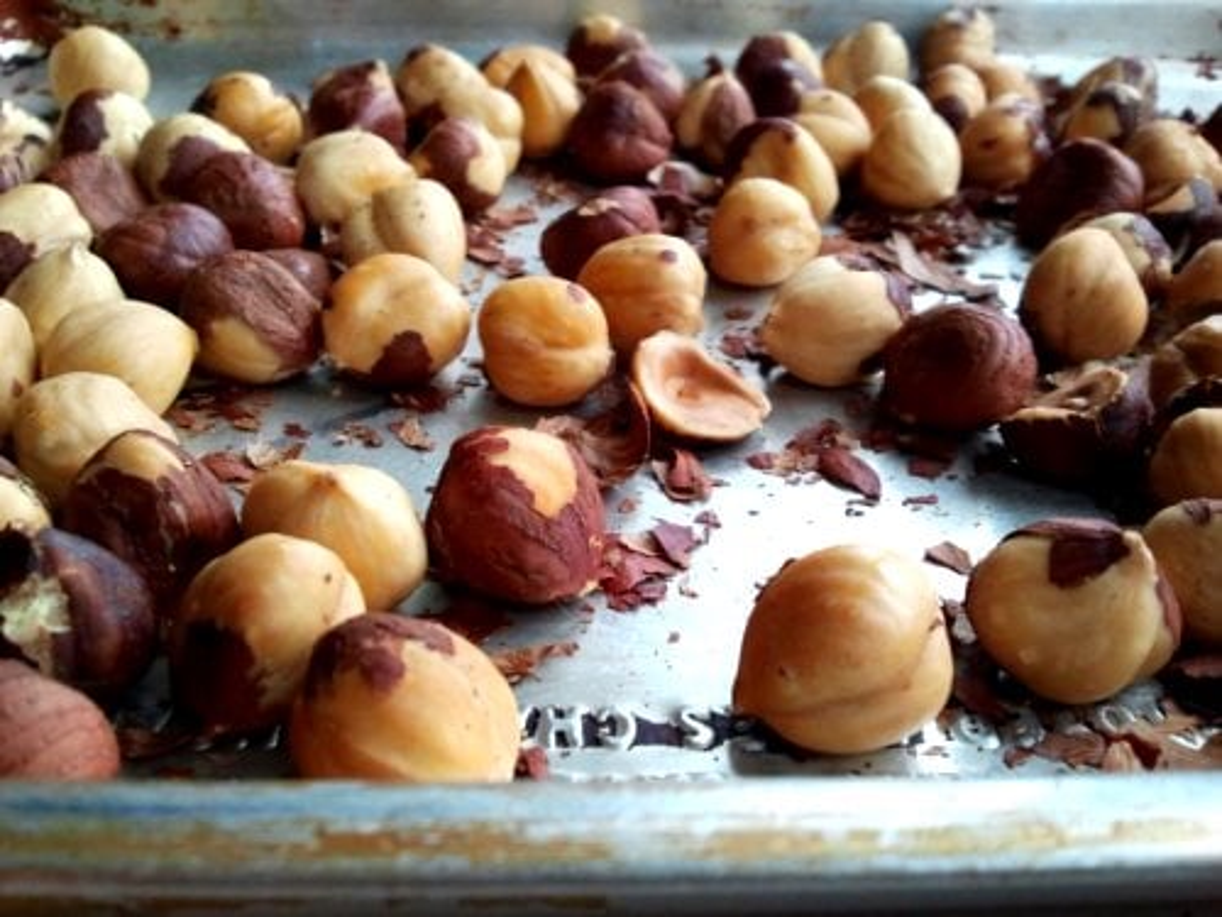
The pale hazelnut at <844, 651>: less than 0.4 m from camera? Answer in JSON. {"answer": true}
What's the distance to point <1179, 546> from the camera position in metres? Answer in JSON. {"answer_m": 0.171}
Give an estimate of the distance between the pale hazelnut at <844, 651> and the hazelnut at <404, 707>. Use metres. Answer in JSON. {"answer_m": 0.031}
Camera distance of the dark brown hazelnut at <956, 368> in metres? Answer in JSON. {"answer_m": 0.195}
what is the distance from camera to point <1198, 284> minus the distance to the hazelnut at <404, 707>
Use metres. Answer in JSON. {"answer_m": 0.063}
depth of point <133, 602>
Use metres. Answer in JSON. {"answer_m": 0.160}
